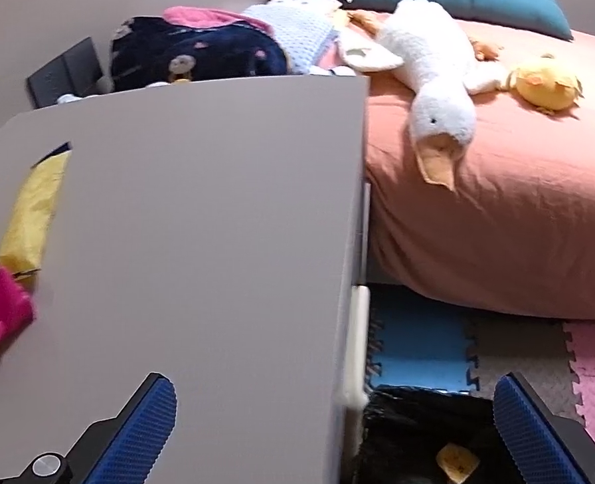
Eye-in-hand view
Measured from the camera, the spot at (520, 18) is 1479mm away.
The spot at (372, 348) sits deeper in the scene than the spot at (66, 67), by 428mm.
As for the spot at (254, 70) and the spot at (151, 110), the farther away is the spot at (254, 70).
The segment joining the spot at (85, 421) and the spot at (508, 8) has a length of 2046mm.
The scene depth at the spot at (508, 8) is 1476mm.
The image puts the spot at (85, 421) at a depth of 157mm.
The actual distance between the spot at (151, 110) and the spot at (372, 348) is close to 796mm.
